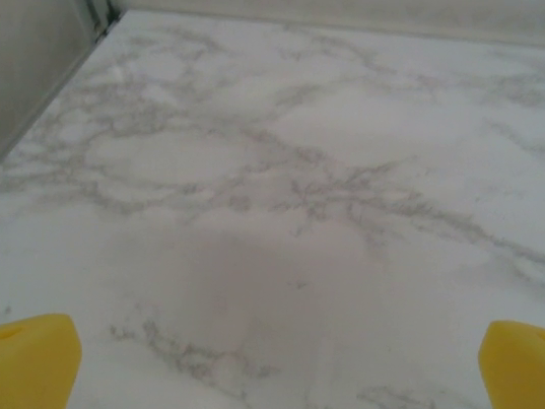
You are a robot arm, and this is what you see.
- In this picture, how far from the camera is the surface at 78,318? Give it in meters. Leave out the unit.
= 0.224
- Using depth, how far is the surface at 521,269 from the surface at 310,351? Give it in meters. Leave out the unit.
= 0.136
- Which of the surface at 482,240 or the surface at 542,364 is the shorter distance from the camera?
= surface at 542,364
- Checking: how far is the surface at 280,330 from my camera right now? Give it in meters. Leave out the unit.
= 0.215
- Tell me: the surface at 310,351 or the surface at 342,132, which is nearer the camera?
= surface at 310,351
